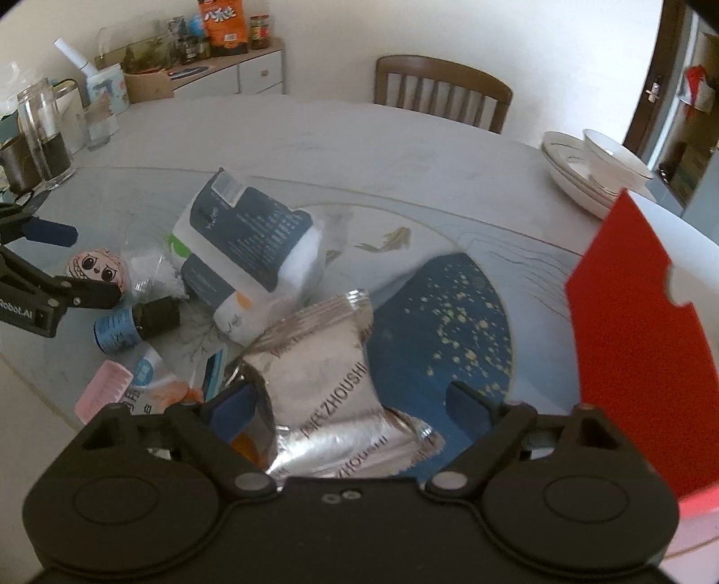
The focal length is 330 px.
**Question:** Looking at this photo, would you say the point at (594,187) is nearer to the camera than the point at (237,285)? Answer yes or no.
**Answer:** no

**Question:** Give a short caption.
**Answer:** A robot gripper reaches over a cluttered table beside an open box.

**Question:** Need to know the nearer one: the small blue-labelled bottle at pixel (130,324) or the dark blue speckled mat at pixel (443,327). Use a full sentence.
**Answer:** Out of the small blue-labelled bottle at pixel (130,324) and the dark blue speckled mat at pixel (443,327), closest to the camera is the small blue-labelled bottle.

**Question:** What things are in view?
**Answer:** In view are a silver packet, a white and dark blue package, a small dark bottle, a red box, stacked dishes, a wooden chair and black robot grippers.

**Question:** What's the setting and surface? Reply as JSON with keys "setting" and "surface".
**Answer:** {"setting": "indoor room", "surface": "table"}

